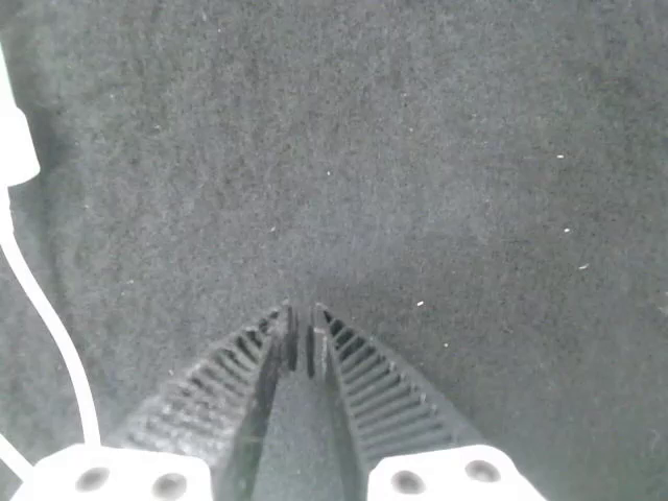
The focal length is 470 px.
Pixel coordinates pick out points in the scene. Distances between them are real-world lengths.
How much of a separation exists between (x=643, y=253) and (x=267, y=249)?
0.106 meters

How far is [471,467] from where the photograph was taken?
7.6 cm

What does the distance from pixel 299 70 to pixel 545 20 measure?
7.3 centimetres

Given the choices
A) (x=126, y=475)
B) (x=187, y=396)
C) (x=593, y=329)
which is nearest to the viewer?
(x=126, y=475)

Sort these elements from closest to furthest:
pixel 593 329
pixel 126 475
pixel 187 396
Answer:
pixel 126 475, pixel 187 396, pixel 593 329

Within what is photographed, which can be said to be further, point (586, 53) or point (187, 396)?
point (586, 53)

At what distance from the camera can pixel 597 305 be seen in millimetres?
133

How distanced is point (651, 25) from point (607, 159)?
43 millimetres

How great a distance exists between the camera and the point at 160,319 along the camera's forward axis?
0.442ft

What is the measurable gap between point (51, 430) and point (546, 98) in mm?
170

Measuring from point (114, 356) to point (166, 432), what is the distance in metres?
0.060

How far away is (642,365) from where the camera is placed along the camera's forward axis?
13.2 centimetres

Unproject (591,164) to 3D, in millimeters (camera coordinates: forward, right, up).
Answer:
(135, 75, 23)

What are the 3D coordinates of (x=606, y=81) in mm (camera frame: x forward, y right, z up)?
(137, 80, 47)

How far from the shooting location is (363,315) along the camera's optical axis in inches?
5.28

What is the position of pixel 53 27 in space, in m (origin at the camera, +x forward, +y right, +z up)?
(0.138, -0.080, 0.063)

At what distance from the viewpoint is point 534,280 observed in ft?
0.439

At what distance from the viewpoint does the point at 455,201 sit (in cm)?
13.5

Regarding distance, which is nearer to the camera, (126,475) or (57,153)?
(126,475)

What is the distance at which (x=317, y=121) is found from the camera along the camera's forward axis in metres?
0.137

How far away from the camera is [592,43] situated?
13.7 centimetres

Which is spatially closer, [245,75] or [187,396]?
[187,396]

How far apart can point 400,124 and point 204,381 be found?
0.287ft
